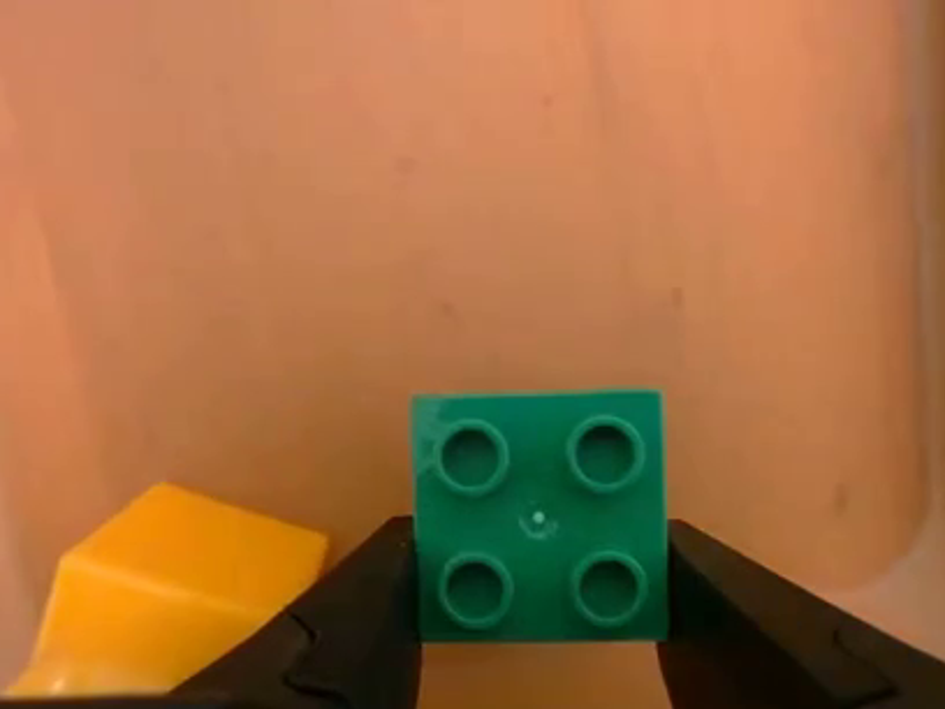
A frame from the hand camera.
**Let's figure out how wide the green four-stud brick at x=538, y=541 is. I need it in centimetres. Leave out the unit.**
3.1

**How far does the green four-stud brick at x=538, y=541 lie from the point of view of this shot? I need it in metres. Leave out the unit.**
0.091

